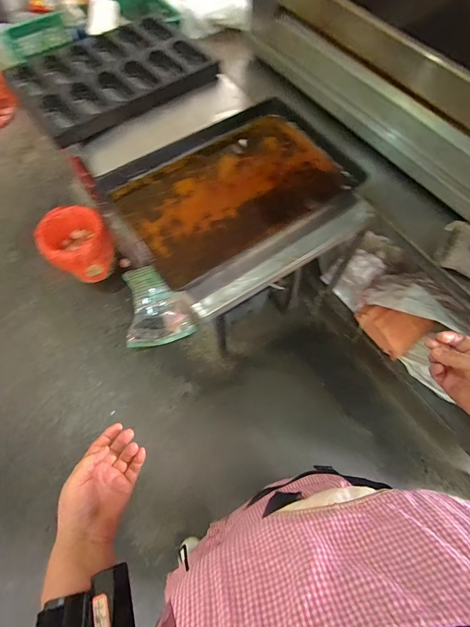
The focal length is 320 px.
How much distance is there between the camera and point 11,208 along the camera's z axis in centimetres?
169.7

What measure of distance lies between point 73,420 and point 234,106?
1315mm

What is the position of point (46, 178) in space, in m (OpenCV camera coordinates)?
(-1.079, -0.776, 1.829)

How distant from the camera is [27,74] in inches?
41.22

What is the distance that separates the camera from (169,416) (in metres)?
1.323

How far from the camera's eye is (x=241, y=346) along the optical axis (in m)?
1.499

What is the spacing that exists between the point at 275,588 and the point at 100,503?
0.253 metres

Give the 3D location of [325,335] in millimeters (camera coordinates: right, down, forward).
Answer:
(409, 97, 1437)

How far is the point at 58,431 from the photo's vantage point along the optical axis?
1.273 m

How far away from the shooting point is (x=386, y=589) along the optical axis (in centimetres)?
20.2

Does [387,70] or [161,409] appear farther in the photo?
[161,409]

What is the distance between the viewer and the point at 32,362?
145.7 centimetres

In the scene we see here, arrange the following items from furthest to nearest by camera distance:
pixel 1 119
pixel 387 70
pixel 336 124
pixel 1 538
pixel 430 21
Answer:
pixel 1 119 → pixel 1 538 → pixel 336 124 → pixel 387 70 → pixel 430 21

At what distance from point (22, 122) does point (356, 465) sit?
2663mm

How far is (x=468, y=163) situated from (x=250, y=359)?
99.4cm

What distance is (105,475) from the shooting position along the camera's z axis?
0.418 m

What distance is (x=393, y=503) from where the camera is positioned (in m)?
0.269

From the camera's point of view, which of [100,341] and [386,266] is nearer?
[386,266]

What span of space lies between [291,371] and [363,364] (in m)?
0.311

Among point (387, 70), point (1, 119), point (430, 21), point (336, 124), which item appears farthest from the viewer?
point (1, 119)

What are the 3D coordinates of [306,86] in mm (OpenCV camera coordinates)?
(238, -751, 1054)

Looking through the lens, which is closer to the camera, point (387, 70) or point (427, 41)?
point (427, 41)

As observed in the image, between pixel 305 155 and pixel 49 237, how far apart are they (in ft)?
3.740
